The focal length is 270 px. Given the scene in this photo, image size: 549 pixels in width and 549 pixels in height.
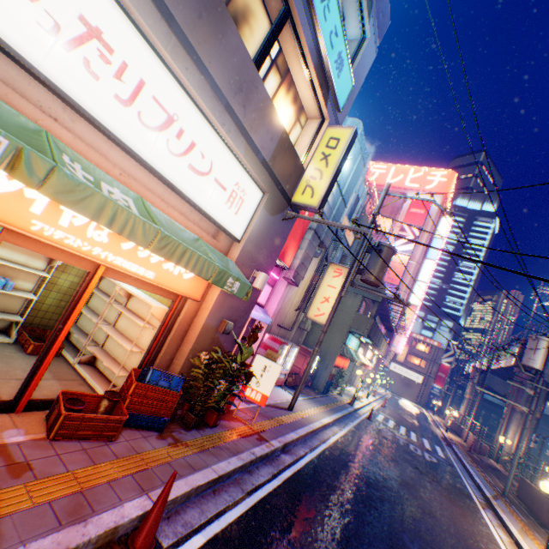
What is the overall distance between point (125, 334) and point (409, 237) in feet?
129

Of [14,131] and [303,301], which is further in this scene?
[303,301]

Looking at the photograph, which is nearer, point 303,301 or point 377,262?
point 377,262

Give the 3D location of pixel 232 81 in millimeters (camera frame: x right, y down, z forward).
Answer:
(-717, -3334, 4730)

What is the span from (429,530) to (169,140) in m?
10.3

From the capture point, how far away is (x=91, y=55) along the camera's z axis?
10.5 ft

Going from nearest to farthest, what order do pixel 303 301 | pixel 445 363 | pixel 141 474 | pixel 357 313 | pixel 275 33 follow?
pixel 141 474
pixel 275 33
pixel 303 301
pixel 357 313
pixel 445 363

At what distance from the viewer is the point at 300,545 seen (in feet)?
14.2

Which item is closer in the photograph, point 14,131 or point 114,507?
point 14,131

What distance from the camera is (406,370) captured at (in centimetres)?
5534

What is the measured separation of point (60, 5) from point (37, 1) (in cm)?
21

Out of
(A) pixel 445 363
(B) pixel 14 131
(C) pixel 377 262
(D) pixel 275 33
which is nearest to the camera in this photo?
(B) pixel 14 131

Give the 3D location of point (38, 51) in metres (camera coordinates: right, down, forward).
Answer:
(-2.45, -2.31, 2.84)

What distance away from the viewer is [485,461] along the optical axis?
19.8m

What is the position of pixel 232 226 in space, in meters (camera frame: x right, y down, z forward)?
(-0.91, -1.06, 6.01)

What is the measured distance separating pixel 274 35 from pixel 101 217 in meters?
4.99

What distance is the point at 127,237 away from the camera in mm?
3330

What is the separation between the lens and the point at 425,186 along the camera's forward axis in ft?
133

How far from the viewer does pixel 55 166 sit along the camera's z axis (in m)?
2.58

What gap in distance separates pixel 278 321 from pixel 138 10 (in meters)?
11.3

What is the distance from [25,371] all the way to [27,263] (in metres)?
2.27

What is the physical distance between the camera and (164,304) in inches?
243

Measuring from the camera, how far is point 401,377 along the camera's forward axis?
55.4 metres
